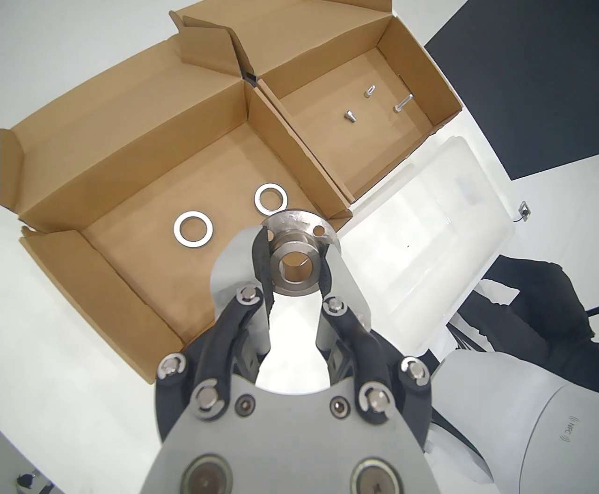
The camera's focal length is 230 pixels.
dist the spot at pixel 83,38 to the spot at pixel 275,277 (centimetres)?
60.8
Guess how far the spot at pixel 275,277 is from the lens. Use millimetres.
135
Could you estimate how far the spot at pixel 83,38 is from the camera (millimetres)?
364
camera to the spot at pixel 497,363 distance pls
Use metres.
0.384
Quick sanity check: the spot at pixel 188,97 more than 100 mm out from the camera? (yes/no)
yes
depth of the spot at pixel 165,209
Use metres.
0.308
